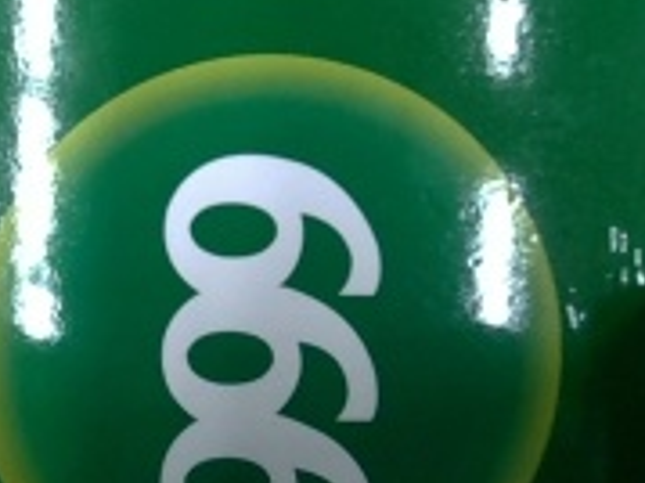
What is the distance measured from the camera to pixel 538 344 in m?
0.07

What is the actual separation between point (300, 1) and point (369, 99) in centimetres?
1.0

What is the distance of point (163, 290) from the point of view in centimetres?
6.7

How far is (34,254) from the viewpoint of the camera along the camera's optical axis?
6.6 centimetres

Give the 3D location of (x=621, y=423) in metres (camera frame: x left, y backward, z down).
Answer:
(-0.026, -0.078, 0.016)

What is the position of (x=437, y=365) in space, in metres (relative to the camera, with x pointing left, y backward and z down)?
(-0.010, -0.072, 0.011)

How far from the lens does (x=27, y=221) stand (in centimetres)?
6.5

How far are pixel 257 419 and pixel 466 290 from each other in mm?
21

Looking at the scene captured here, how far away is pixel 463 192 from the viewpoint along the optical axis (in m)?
0.07

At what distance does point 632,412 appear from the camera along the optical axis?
78mm

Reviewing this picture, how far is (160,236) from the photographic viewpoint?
0.07 m

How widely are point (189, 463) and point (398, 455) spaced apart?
0.02 meters

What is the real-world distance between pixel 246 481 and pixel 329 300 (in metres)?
0.02

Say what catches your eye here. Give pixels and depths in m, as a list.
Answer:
- carton [257,257]: 0.068 m

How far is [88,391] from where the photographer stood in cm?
6.7
